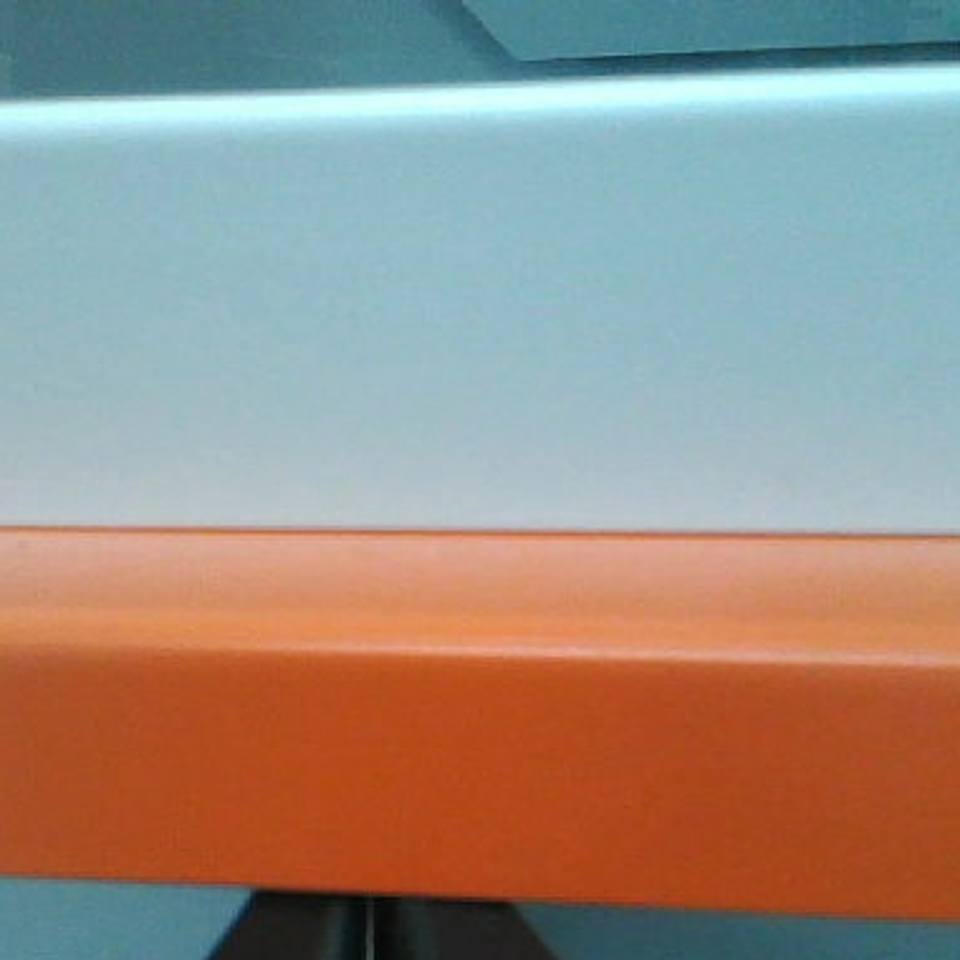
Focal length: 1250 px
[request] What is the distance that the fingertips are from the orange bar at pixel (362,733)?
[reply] approximately 38mm
